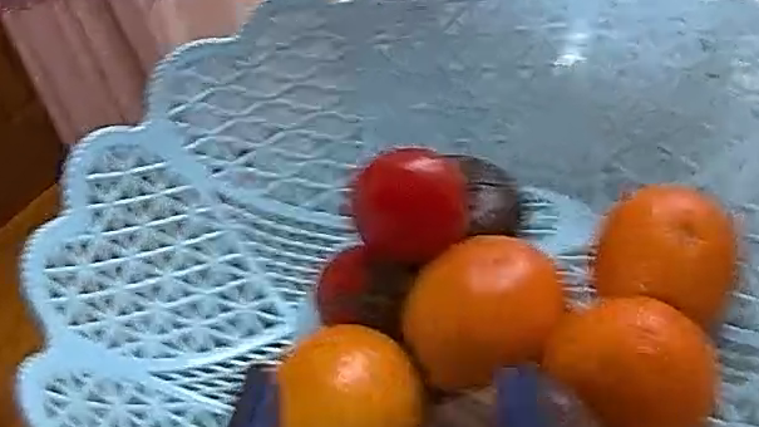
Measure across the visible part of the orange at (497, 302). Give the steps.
True size ~ 4.0 cm
Opposite edges: (408, 347), (558, 272)
Size in pixels = sqrt((558 - 408)**2 + (347 - 272)**2) = 168 px
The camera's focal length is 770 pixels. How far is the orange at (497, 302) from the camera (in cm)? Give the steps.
Depth = focal length * true size / size in pixels = 770 * 4.0 / 168 = 18.3 cm
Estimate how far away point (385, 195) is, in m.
0.188
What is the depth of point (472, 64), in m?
0.256
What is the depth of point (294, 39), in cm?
25.2
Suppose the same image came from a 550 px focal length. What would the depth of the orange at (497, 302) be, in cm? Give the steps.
Depth = focal length * true size / size in pixels = 550 * 4.0 / 168 = 13.1 cm
